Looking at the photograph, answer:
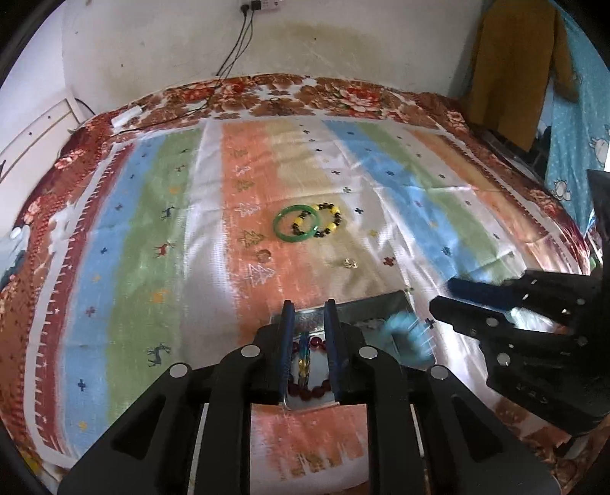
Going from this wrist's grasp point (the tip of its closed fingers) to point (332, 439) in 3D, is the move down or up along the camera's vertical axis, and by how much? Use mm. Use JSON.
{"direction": "down", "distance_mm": 152}

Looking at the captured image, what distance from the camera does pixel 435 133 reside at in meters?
0.819

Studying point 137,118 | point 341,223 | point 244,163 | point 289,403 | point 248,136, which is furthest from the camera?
point 137,118

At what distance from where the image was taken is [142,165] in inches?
17.53

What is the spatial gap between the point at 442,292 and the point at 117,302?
47.0 cm

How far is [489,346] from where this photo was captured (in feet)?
0.267

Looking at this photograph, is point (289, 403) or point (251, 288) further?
point (251, 288)

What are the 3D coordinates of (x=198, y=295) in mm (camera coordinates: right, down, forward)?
(-138, 55, 268)

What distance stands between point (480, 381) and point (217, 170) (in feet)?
1.949

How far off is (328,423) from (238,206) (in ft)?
1.139

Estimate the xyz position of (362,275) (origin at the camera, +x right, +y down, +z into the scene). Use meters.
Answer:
(0.075, 0.034, 0.319)

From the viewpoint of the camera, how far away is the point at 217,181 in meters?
0.425

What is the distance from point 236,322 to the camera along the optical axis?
0.254 m

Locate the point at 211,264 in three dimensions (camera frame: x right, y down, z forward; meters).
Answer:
(-0.133, 0.017, 0.301)

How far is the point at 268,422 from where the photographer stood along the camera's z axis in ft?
0.605

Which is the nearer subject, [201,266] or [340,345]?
[340,345]

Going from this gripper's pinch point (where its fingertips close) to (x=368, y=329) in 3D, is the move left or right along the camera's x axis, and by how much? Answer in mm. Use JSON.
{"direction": "right", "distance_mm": 64}

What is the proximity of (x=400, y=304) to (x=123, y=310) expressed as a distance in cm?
34.5

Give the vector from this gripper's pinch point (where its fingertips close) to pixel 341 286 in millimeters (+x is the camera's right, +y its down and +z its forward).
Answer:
(43, 11, 175)

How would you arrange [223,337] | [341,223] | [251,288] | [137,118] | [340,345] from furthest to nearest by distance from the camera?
1. [137,118]
2. [341,223]
3. [251,288]
4. [223,337]
5. [340,345]

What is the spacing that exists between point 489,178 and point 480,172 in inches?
1.64

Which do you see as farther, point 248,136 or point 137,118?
point 137,118

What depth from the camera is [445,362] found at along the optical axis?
0.228 meters

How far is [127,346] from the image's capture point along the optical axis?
20.5cm

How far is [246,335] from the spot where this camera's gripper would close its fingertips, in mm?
148

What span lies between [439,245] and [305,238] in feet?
0.791

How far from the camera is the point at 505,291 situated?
0.360 ft
